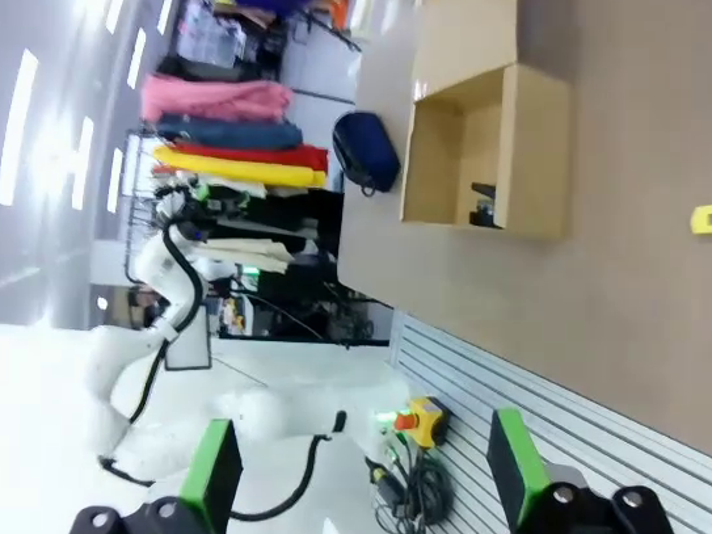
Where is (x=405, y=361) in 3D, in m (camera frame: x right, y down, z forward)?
(0.115, 0.217, 1.074)

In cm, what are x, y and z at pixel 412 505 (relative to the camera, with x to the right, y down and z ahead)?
(12.1, 50.7, 92.0)

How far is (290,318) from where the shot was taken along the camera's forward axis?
137.75 inches

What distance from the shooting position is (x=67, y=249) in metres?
4.525

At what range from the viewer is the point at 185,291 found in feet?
3.287

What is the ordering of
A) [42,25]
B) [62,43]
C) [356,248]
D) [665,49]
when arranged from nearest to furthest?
1. [665,49]
2. [356,248]
3. [42,25]
4. [62,43]

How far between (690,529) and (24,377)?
181.1cm

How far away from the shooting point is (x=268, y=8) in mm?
4087

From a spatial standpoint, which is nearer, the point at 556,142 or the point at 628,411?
the point at 628,411

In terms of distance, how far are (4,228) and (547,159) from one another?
358.4 cm

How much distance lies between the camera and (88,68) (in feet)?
13.835

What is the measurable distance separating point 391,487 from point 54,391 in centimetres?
115.6

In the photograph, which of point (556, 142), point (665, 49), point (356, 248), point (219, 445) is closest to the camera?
point (219, 445)

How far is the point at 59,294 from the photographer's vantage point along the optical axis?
14.333ft

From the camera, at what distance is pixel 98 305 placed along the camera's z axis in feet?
20.117

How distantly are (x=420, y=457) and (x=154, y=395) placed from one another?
73.2cm

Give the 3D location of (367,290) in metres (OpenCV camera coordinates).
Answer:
(0.024, 0.048, 0.975)

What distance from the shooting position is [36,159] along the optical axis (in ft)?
10.648

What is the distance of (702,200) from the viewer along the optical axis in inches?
12.87

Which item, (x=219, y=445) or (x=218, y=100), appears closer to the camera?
(x=219, y=445)

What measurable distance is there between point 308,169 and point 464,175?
4.696 ft

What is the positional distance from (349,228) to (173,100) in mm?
1375

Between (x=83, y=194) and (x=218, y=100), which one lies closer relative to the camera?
(x=218, y=100)
